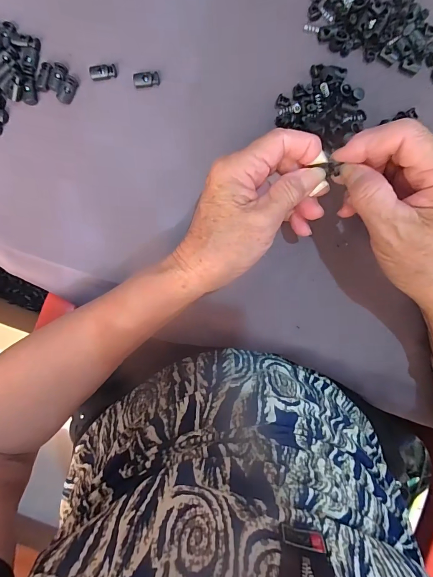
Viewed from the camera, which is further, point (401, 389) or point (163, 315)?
point (401, 389)

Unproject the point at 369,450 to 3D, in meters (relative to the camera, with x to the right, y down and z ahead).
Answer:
(0.136, 0.145, 0.295)

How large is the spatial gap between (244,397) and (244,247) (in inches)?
5.27

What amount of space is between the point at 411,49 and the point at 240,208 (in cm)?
21.3

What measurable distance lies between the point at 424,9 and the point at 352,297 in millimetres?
240

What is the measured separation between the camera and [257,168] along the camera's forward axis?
8.50 inches

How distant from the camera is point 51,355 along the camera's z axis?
0.782 ft

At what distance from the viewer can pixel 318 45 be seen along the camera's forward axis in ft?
0.90

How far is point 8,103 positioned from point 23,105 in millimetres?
12

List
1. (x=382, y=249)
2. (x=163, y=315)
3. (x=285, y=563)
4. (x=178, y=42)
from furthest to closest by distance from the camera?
1. (x=178, y=42)
2. (x=163, y=315)
3. (x=382, y=249)
4. (x=285, y=563)

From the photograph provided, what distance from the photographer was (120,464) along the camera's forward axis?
0.888 feet

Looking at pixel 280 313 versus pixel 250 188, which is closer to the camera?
pixel 250 188

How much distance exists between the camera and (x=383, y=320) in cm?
28.4

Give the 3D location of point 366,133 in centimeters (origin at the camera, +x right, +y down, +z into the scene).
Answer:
(9.3, -9.6, 20.5)

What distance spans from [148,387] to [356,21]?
1.206 ft

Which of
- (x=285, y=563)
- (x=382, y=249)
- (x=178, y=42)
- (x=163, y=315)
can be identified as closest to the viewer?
(x=285, y=563)

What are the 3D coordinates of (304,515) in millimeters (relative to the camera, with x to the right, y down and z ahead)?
(55, 142, 206)

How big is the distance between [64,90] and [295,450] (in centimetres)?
33.7

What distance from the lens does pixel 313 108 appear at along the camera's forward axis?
26.9 centimetres

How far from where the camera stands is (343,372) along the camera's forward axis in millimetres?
292

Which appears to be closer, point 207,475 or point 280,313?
point 207,475

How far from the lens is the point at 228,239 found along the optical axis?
0.702 ft

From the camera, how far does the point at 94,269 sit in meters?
0.28
